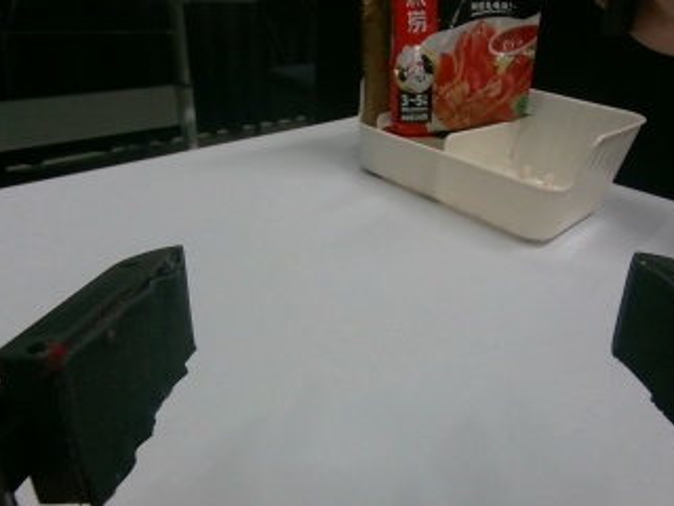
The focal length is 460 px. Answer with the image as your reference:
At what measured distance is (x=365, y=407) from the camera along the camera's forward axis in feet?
0.719

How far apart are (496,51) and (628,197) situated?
0.709 ft

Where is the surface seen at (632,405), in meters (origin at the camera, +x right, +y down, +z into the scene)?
(0.153, 0.079, 0.227)

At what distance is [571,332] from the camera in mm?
276

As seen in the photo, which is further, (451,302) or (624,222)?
(624,222)

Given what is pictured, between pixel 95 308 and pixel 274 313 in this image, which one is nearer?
pixel 95 308

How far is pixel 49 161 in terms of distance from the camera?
1.985m

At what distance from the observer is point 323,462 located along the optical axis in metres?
0.194

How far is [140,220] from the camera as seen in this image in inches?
14.32

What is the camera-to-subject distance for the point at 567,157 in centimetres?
43.4

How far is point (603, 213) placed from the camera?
426 mm

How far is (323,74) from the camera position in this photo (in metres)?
1.513

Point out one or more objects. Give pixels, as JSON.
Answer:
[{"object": "tray", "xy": [548, 178]}]

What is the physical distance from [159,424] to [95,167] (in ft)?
6.788

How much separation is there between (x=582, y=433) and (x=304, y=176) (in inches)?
13.15

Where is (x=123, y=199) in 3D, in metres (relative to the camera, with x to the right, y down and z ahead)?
(-0.180, -0.045, 0.395)

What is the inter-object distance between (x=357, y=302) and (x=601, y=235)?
245 millimetres
